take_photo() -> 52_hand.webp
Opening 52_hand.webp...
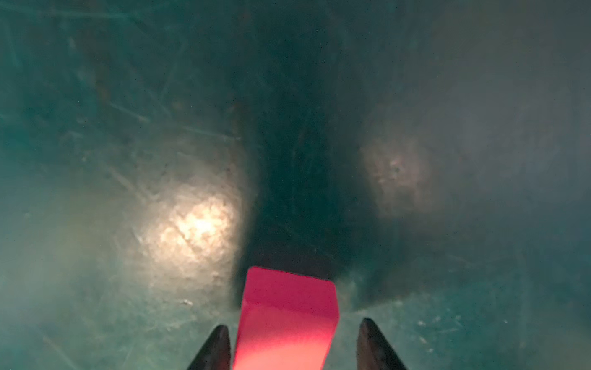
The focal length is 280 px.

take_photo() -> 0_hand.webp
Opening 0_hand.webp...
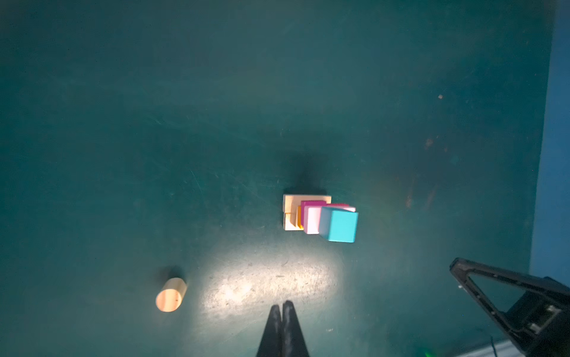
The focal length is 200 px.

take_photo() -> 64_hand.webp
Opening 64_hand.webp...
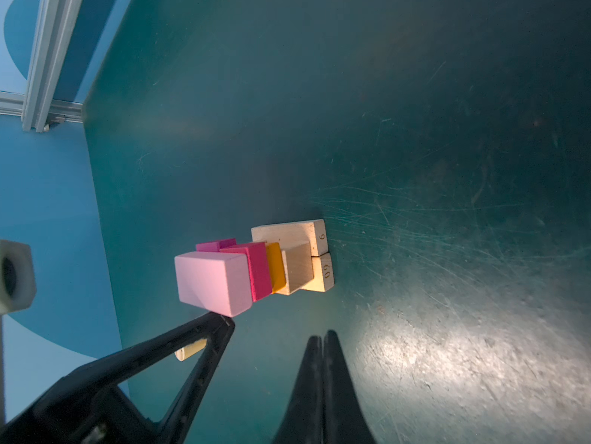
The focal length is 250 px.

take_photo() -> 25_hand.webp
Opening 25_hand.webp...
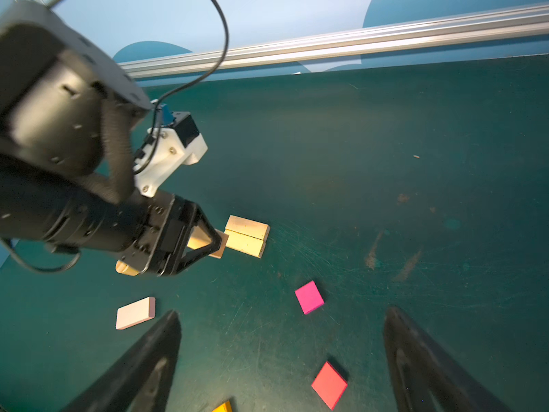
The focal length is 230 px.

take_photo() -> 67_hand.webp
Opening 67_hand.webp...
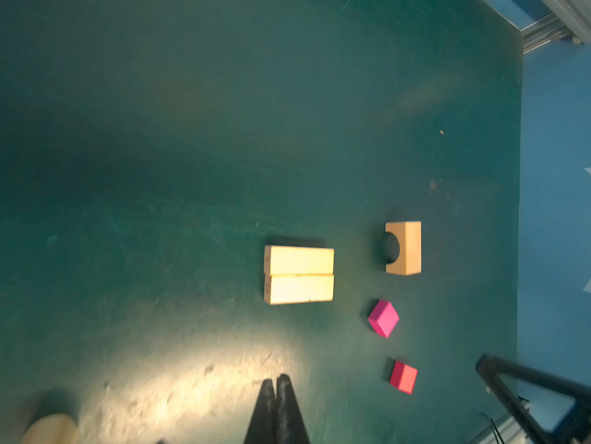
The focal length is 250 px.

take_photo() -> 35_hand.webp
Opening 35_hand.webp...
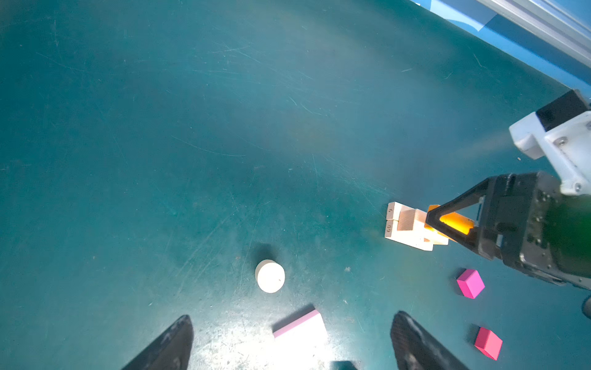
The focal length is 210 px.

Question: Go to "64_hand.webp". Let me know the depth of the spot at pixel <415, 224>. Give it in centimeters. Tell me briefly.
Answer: Approximately 15.5 cm.

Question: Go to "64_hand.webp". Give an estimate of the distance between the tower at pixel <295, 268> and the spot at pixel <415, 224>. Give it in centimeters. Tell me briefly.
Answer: My estimate is 8.6 cm.

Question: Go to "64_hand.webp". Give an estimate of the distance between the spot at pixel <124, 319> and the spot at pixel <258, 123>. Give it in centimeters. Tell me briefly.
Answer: Best guess: 55.9 cm.

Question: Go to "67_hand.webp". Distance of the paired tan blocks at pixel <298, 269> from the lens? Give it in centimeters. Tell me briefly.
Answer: 23.9 cm, roughly.

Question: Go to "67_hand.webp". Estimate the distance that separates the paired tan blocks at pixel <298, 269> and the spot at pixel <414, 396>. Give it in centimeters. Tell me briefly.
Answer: 28.0 cm or so.

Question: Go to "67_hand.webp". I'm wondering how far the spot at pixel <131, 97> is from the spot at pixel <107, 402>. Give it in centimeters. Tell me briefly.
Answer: They're about 20.9 cm apart.

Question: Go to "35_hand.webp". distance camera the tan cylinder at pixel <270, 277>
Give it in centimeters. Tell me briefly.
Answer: Roughly 22.4 cm.

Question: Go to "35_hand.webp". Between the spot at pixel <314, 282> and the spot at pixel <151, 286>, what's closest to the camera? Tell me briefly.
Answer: The spot at pixel <151, 286>, I think.

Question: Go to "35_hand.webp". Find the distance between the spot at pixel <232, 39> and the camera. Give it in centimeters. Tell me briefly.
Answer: It's 27.2 cm away.

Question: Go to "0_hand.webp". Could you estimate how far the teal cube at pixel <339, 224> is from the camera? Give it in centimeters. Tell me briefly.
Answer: Its depth is about 20.0 cm.

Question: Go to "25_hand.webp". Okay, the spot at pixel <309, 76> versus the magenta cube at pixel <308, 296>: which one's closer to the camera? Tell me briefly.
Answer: Looks like the magenta cube at pixel <308, 296>.

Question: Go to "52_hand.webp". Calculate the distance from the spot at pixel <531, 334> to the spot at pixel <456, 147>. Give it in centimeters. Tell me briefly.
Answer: Best guess: 8.2 cm.

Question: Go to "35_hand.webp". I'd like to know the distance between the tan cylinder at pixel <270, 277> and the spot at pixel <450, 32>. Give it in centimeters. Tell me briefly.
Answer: Somewhere around 52.2 cm.

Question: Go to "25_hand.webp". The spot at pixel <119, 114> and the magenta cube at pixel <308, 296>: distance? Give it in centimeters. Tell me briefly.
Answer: Somewhere around 28.9 cm.

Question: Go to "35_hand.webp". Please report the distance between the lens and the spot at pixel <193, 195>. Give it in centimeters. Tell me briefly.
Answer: Its depth is about 23.8 cm.

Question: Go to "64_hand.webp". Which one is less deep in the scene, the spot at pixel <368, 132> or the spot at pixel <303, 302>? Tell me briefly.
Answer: Going with the spot at pixel <368, 132>.

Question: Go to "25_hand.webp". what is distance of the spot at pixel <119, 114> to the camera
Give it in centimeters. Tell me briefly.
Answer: I'd estimate 12.8 cm.

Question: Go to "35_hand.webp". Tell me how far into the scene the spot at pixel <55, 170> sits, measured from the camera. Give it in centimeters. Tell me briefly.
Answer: Roughly 20.6 cm from the viewpoint.

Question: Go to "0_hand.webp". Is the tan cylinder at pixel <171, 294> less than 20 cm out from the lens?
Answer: No

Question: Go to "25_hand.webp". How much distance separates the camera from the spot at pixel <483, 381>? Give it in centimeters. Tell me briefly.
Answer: 25.7 cm or so.

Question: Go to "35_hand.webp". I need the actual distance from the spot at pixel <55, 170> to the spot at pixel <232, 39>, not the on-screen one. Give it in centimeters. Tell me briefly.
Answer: About 24.1 cm apart.

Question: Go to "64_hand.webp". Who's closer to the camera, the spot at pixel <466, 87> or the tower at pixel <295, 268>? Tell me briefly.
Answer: It's the spot at pixel <466, 87>.

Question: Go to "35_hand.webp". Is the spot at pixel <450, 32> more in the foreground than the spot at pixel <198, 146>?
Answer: No

